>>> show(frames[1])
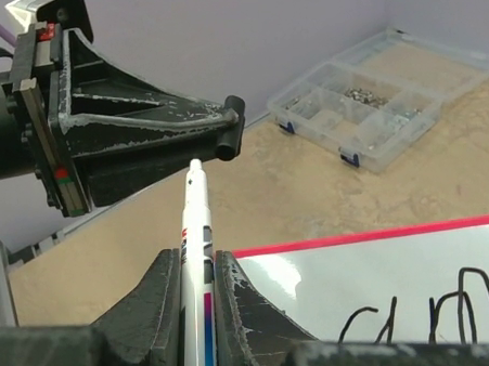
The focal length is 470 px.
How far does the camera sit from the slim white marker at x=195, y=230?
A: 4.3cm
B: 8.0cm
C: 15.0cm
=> C
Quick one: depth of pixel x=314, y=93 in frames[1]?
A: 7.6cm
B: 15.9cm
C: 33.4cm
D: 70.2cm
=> D
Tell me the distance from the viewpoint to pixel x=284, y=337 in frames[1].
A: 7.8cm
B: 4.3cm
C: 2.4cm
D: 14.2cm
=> A
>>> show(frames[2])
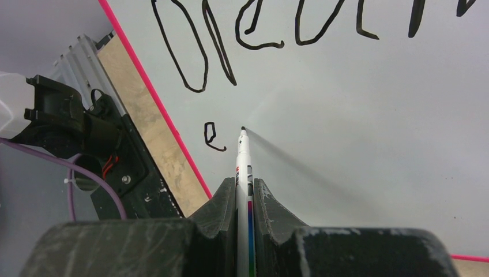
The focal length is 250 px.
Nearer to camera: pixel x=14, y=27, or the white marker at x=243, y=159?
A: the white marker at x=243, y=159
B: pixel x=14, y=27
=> A
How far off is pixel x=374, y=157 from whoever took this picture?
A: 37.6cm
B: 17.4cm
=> B
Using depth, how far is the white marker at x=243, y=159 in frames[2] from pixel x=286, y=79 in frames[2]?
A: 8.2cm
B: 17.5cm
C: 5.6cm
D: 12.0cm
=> C
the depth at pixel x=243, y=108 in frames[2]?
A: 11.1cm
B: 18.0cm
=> B
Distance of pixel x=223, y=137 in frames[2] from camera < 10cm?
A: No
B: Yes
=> A
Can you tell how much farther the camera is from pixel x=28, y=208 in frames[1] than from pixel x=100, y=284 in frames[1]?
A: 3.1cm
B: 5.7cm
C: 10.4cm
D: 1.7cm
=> C
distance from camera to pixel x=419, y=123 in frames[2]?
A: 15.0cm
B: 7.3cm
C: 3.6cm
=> A
